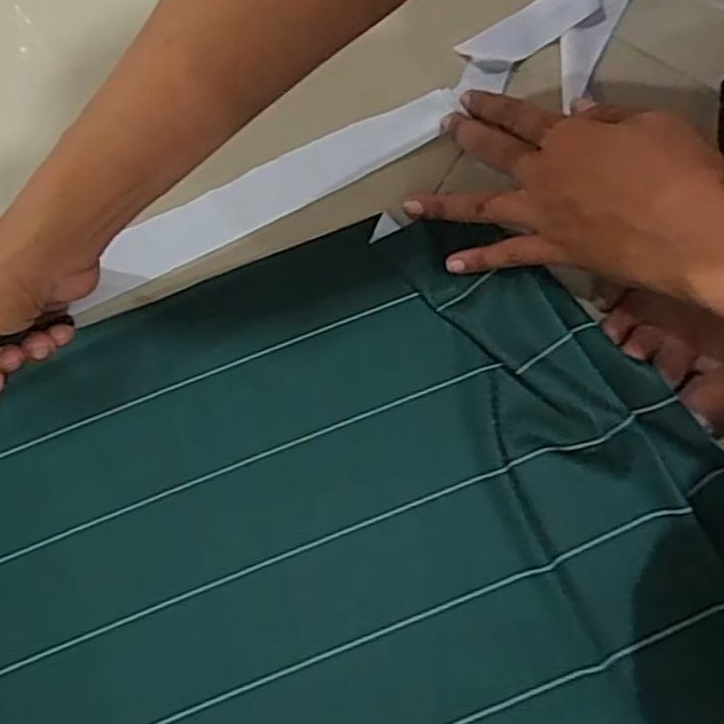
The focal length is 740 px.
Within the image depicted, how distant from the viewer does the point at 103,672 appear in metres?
0.448

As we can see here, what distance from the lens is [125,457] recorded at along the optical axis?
0.466 metres

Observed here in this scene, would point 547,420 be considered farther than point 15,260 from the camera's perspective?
Yes

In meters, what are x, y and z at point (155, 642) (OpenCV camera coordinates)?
(-0.125, 0.167, 0.454)

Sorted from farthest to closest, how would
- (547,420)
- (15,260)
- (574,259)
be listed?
1. (547,420)
2. (574,259)
3. (15,260)

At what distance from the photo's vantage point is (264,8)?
315 millimetres

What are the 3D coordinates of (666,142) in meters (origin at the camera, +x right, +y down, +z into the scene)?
(0.155, -0.115, 0.404)

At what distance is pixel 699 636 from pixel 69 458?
0.391 metres

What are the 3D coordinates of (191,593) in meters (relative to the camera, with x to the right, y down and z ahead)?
(-0.106, 0.140, 0.460)

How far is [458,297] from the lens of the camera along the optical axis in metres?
0.498

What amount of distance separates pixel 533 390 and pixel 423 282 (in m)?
0.095

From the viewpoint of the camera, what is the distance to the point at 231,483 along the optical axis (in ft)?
1.546

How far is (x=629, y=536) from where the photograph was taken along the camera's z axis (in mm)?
498

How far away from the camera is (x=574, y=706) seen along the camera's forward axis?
0.484 metres

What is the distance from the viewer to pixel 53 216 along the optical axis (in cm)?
34.7

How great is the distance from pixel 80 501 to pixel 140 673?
0.106 meters

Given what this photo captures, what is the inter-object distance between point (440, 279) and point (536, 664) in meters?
0.236

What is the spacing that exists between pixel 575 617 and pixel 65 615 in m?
0.306

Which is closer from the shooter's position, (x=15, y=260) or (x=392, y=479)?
(x=15, y=260)

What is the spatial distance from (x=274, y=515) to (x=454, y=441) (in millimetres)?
123

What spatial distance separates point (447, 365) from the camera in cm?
49.6

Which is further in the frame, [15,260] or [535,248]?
[535,248]

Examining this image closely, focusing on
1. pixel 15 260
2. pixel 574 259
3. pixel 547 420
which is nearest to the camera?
pixel 15 260
